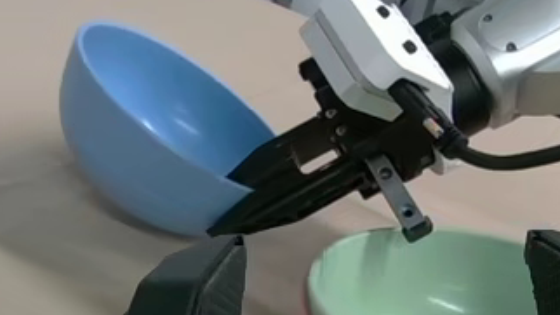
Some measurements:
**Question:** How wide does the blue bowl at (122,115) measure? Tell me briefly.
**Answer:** It's about 9.9 cm across.

